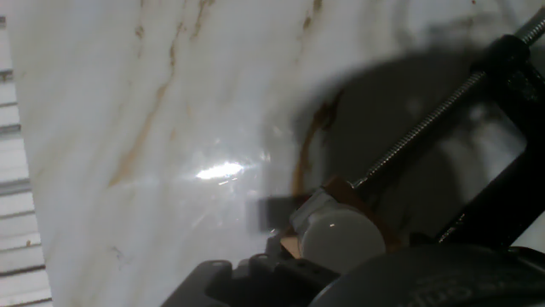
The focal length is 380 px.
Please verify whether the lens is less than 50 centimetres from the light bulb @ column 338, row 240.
Yes
